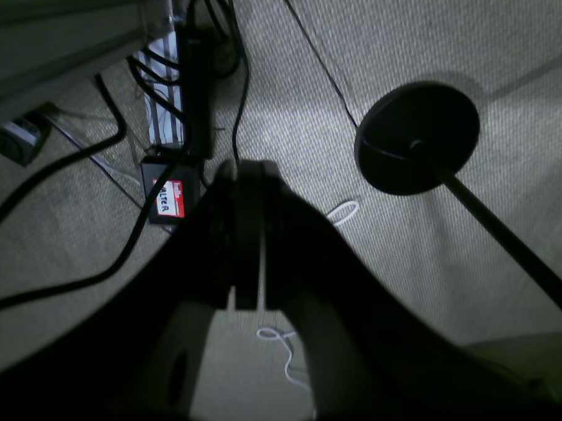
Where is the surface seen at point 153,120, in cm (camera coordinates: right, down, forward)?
(-21.6, -15.1, 56.1)

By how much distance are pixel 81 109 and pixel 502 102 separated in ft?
2.484

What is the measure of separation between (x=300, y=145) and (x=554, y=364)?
1.150 metres

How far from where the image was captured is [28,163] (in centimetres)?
62.0

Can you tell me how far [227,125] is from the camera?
62.5 centimetres

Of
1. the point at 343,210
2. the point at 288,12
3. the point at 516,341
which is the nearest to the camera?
the point at 288,12

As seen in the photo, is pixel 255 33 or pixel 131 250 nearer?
pixel 255 33

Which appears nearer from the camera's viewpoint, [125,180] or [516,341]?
[125,180]

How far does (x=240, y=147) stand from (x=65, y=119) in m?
0.325

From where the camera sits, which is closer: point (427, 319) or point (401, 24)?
point (401, 24)

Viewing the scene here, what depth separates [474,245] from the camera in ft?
2.745

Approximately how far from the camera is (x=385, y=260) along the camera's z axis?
84.2 centimetres

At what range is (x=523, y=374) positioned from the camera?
45.99 inches

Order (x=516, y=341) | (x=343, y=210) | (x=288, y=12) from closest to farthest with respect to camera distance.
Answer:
1. (x=288, y=12)
2. (x=343, y=210)
3. (x=516, y=341)

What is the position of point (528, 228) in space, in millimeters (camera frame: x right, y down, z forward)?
(558, 41, 817)

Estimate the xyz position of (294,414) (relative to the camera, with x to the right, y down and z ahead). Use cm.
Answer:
(4.4, 73.1, 122.5)

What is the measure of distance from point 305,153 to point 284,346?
61.3cm

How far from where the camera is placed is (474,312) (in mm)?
973

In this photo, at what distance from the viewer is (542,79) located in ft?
2.058

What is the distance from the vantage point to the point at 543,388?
1.231m

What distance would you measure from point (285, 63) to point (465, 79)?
31.3 cm

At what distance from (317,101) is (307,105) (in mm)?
19

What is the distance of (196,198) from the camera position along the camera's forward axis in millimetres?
599
